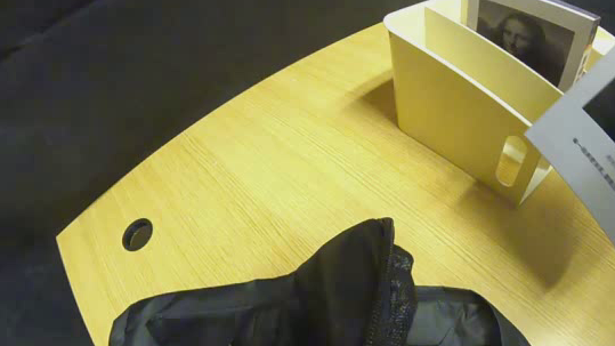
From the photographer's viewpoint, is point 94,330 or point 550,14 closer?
point 550,14

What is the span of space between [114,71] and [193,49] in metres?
0.12

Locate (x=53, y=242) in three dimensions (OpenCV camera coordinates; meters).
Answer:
(-0.474, 0.115, 0.547)

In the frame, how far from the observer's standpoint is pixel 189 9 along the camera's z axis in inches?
18.12

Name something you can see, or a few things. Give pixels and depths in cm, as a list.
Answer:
- wooden table [298,169]: 51.8 cm
- bookshelf [463,106]: 37.7 cm

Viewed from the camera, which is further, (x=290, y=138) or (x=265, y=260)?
(x=290, y=138)

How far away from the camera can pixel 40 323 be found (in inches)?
21.35

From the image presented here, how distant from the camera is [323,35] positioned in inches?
26.70

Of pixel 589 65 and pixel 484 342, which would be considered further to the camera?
pixel 589 65

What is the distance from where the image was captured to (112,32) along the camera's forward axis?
0.41m

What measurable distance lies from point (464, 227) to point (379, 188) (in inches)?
4.90

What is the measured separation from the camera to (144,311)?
13.43 inches

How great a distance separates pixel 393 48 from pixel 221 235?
34.7cm

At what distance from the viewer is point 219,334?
317mm

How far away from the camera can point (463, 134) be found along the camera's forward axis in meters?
0.41

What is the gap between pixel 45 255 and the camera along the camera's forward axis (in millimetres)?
541

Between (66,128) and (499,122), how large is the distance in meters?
0.56

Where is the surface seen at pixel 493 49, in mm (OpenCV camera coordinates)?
(212, -178, 375)
